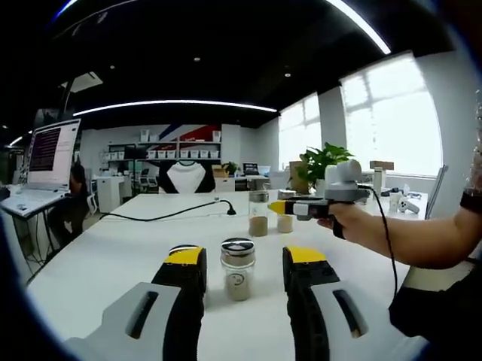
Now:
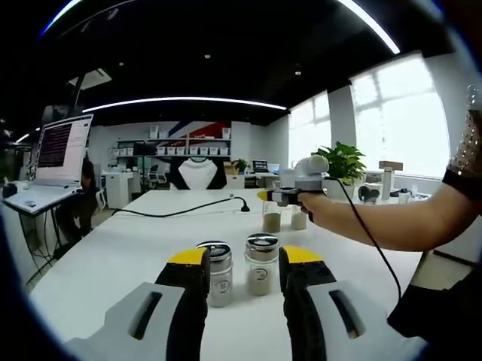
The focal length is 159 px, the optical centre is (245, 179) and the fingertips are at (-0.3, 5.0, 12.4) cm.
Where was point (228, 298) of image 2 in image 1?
[207, 302]
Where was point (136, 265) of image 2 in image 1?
[126, 268]
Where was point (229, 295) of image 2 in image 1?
[208, 299]
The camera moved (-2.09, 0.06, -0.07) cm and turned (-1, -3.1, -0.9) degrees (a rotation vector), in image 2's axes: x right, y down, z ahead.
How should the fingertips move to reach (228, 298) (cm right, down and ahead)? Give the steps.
In image 1: (207, 302)
Lens distortion: too large to triangulate
Estimated depth ≈ 16.8 cm
Right of the camera ≈ -2.3 cm
Down from the camera ≈ 16.1 cm
From the fingertips = (right, down, depth) - fingertips = (-2.3, 16.1, 16.8) - (-0.3, 5.0, 12.4) = (-2.0, 11.1, 4.4) cm
Between the fingers? no
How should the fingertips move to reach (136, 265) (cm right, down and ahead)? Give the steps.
In image 1: (126, 268)
Lens distortion: too large to triangulate
Estimated depth ≈ 21.9 cm
Right of the camera ≈ -21.1 cm
Down from the camera ≈ 16.6 cm
From the fingertips = (right, down, depth) - fingertips = (-21.1, 16.6, 21.9) - (-0.3, 5.0, 12.4) = (-20.8, 11.6, 9.5) cm
Between the fingers? no
